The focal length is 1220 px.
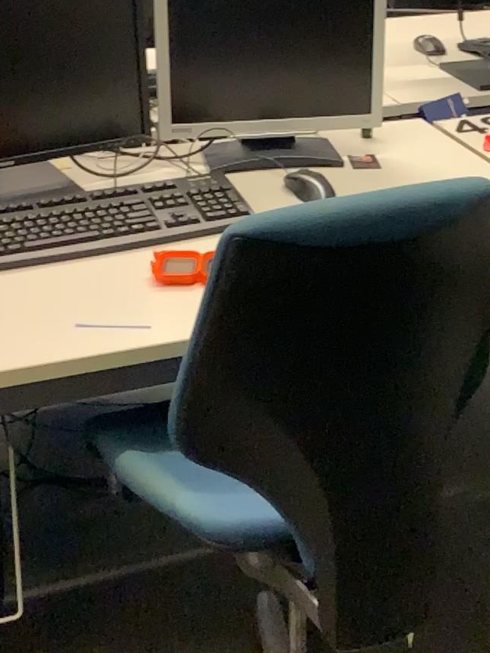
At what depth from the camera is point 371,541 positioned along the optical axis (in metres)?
1.46

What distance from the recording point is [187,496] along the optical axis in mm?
1599

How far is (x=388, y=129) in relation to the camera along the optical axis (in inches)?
95.7

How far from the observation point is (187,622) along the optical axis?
7.34 ft

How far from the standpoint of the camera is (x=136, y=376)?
1.69 metres

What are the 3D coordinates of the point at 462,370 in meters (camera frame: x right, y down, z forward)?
(0.26, 0.05, 1.48)

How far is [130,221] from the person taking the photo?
1.98 metres

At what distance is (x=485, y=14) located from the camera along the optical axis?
9.49 ft

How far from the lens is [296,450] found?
1.41 meters

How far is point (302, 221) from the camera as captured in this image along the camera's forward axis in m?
1.30
